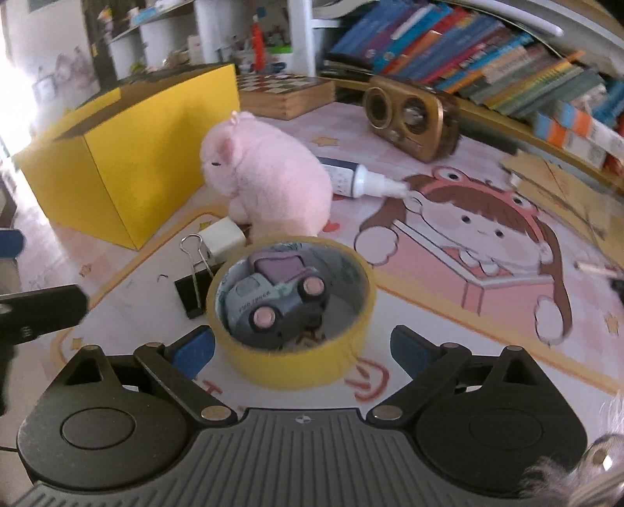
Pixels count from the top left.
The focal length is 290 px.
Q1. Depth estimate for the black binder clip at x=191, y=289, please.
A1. about 18.5cm

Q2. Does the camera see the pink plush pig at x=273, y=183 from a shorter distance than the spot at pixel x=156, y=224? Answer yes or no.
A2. yes

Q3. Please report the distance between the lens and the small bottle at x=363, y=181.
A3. about 25.1cm

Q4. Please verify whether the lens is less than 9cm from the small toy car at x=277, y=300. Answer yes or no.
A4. no

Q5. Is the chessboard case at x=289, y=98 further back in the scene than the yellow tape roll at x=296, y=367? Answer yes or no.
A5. yes

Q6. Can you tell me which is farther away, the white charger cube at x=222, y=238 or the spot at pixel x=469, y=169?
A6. the spot at pixel x=469, y=169

